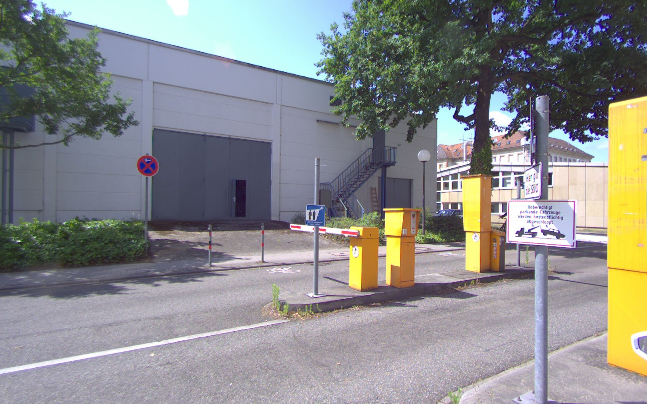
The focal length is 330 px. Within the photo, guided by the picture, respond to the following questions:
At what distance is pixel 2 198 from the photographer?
39.5ft

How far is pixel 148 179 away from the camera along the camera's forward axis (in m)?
15.2

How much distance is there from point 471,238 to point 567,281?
1926mm

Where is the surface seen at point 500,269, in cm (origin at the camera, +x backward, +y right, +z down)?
(-724, 381, 136)

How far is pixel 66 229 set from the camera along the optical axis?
8781 millimetres

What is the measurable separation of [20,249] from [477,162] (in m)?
16.7

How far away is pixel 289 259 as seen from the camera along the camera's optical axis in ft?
30.8

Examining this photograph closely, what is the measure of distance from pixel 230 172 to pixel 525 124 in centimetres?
1623

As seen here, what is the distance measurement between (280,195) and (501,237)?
16.6 m

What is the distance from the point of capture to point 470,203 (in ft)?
24.1

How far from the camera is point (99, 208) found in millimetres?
14302

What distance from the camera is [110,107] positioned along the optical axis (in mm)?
10015

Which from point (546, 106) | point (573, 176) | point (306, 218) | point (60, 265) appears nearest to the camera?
point (546, 106)

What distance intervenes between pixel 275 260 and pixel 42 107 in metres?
7.20

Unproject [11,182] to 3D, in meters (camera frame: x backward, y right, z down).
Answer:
(-12.26, -11.63, -0.78)

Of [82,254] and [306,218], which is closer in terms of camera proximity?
[306,218]

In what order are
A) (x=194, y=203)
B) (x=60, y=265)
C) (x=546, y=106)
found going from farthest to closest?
(x=194, y=203), (x=60, y=265), (x=546, y=106)

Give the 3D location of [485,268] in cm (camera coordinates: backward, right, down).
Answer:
(-732, 352, 137)

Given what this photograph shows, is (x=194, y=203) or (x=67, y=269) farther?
(x=194, y=203)

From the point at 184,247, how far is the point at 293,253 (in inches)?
134

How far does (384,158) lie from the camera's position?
22026 millimetres

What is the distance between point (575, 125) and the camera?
55.1ft

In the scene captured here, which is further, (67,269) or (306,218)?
(67,269)
